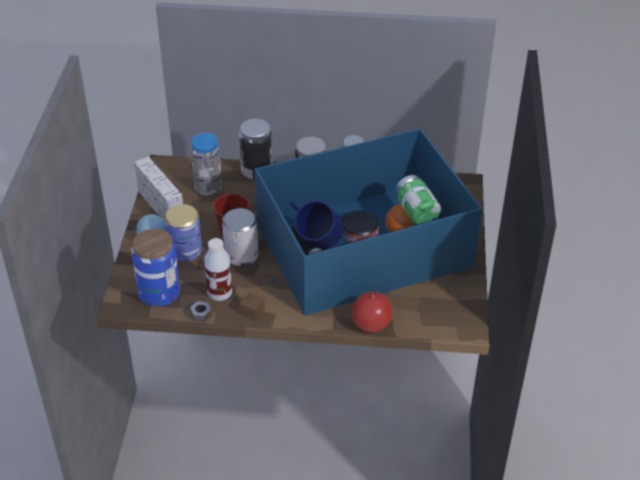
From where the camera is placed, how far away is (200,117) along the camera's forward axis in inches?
112.69

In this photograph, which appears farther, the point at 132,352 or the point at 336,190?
the point at 132,352

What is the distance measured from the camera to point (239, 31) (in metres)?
2.67

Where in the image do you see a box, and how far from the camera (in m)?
(156, 187), 2.406 m

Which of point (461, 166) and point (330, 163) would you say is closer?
point (330, 163)

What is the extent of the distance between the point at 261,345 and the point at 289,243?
127.0cm

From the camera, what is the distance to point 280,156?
2930 millimetres

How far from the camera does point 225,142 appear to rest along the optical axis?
9.557 ft

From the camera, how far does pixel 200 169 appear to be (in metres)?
2.46

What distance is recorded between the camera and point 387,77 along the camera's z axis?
272.3 cm

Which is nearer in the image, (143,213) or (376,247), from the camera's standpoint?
(376,247)

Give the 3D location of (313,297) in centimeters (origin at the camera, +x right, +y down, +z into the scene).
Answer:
(-1.3, 11.9, 221.5)

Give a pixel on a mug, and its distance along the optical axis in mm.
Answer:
(318, 224), 2319 mm

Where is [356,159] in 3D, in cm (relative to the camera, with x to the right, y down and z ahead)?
(8.3, -18.2, 242.1)

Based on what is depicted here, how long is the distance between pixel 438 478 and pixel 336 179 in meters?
1.07

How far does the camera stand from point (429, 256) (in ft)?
7.45

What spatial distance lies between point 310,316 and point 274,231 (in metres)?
0.20

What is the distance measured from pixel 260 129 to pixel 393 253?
0.49 m

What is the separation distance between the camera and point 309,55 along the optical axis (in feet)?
8.85
